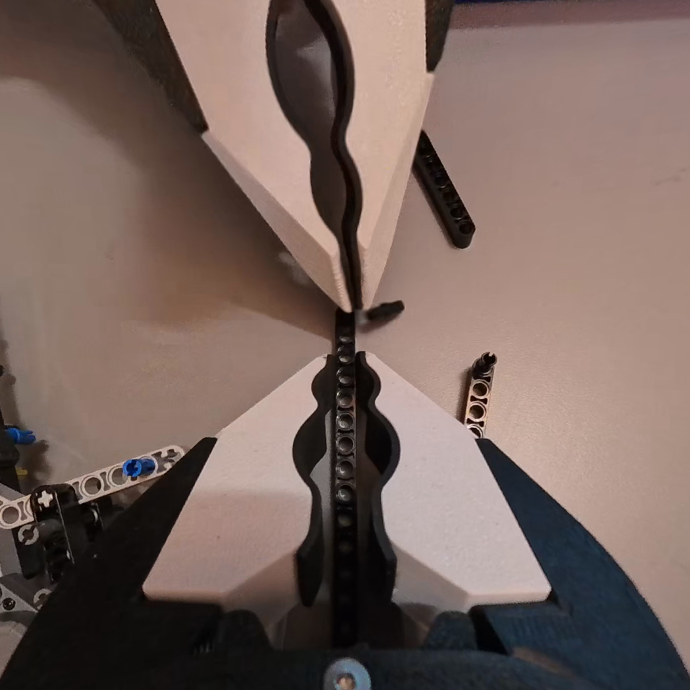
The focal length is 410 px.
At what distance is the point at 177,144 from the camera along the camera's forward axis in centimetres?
20.3

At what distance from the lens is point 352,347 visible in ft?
0.50

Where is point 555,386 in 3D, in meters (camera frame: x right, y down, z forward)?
(0.075, 0.017, 0.146)

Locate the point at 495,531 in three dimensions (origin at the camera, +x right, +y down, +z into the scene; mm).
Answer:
(27, 33, 69)

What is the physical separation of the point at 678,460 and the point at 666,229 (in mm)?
90

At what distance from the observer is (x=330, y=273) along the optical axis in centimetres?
13.1

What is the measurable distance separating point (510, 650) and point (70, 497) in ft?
0.38

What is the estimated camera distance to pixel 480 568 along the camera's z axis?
0.06m

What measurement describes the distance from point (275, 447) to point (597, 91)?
8.26 inches

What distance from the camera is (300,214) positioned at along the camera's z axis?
11.9 centimetres

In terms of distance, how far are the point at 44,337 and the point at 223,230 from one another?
0.277 feet

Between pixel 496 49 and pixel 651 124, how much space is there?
0.250ft

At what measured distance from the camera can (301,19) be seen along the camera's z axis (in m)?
0.23

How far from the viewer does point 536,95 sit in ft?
0.65

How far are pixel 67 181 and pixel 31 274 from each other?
4.8cm

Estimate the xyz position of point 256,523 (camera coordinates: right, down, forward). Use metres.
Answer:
(-0.016, 0.033, 0.070)

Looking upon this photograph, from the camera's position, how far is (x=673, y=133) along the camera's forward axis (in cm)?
18.4

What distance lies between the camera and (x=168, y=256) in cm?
18.0
